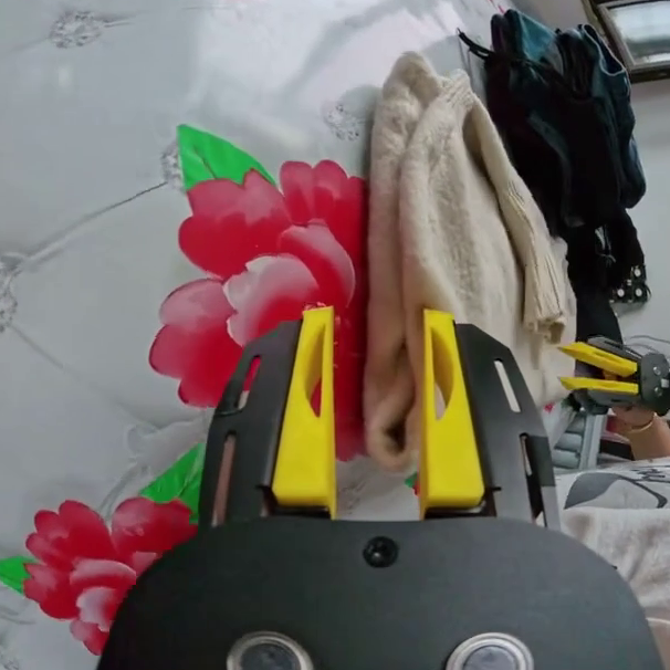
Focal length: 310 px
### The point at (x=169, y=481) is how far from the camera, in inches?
4.8 in

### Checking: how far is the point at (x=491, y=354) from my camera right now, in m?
0.092 m

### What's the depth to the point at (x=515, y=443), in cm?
6.7 cm

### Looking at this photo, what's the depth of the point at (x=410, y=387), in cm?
16.2 cm

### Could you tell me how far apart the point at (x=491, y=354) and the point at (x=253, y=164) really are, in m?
0.140 m

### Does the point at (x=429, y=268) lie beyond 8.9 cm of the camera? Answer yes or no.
yes

